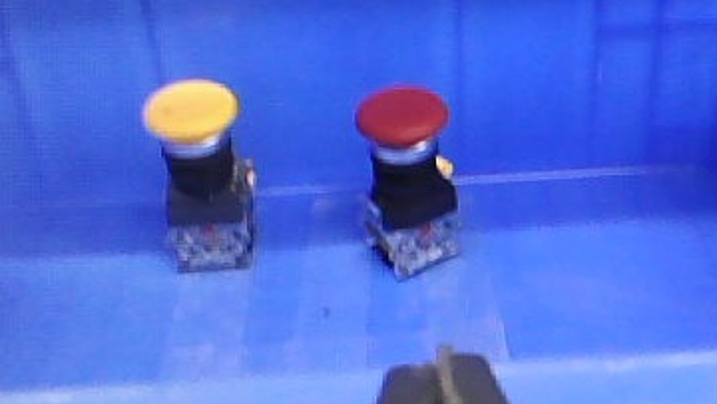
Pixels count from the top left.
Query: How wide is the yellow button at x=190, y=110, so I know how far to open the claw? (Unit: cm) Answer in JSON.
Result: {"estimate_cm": 3.7}
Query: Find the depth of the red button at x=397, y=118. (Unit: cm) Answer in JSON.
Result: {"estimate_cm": 38.5}
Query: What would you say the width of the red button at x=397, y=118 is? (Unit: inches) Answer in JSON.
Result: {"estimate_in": 1.4}
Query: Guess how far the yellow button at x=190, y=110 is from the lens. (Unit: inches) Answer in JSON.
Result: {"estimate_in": 15.4}
